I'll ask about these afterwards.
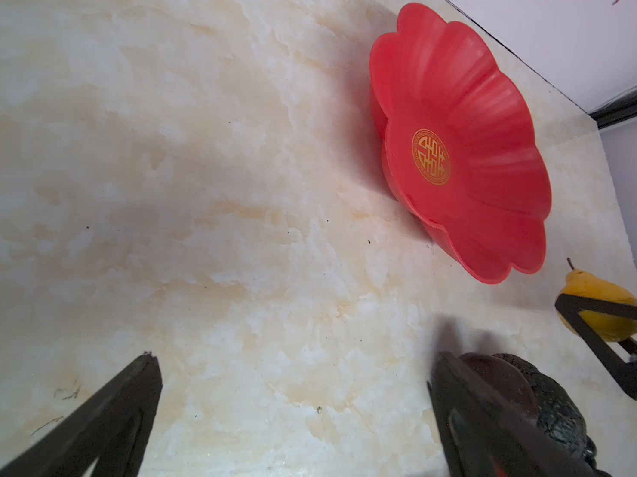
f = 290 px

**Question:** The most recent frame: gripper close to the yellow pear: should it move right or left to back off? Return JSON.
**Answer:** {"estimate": "left"}

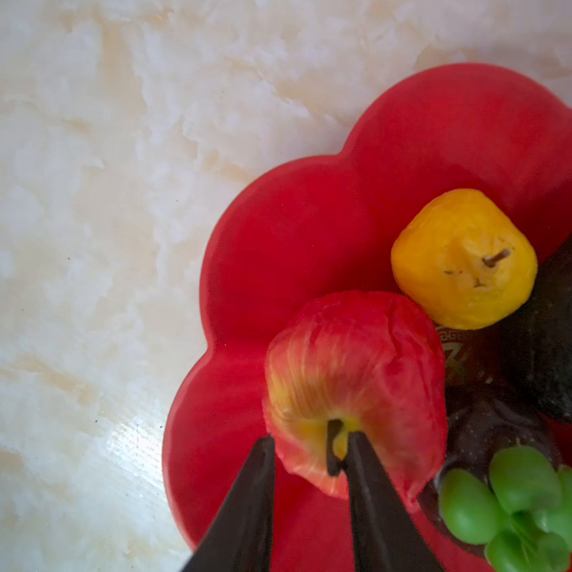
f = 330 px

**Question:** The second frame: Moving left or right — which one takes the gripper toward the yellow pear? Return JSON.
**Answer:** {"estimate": "right"}

